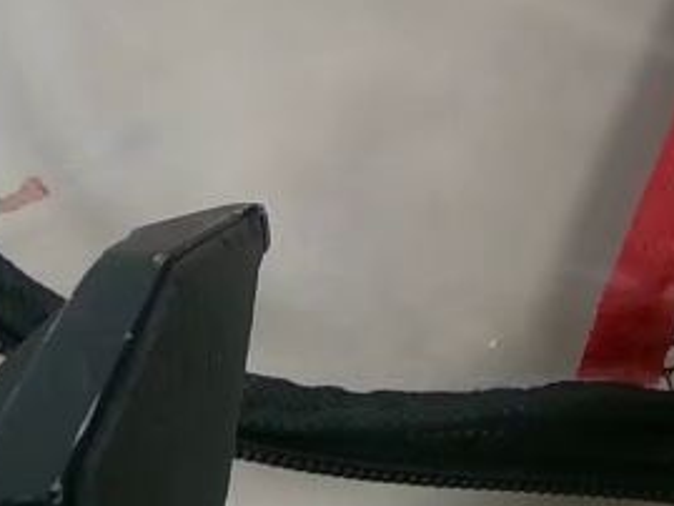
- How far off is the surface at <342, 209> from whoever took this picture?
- Roughly 159 mm from the viewpoint.
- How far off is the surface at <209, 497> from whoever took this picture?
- Roughly 86 mm from the viewpoint.
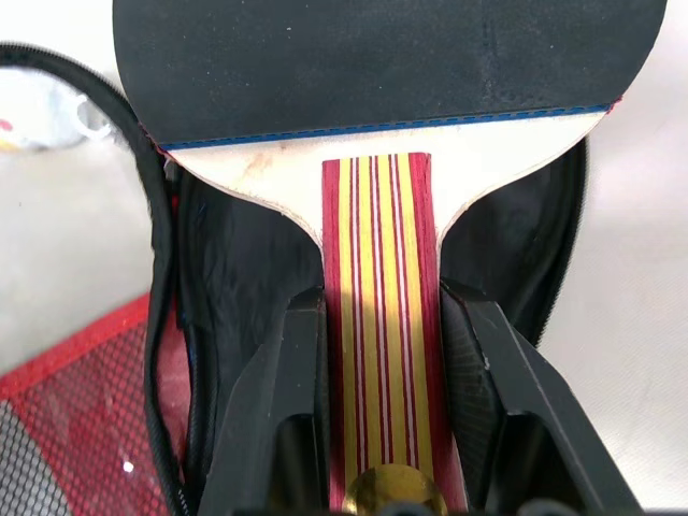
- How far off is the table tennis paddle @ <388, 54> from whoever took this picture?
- Roughly 107 mm from the viewpoint.
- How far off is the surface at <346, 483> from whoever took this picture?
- Roughly 77 mm from the viewpoint.
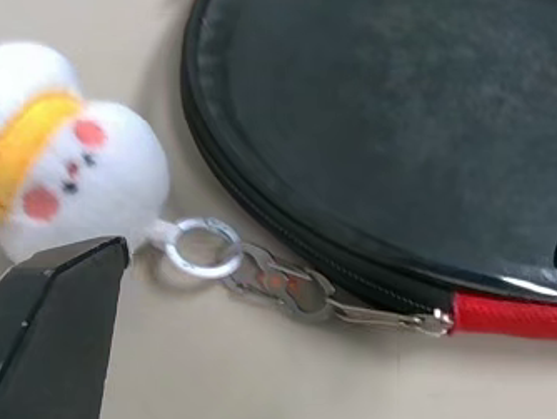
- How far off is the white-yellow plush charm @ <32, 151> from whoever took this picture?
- Roughly 157 mm from the viewpoint.
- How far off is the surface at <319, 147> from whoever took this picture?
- Roughly 189 mm from the viewpoint.
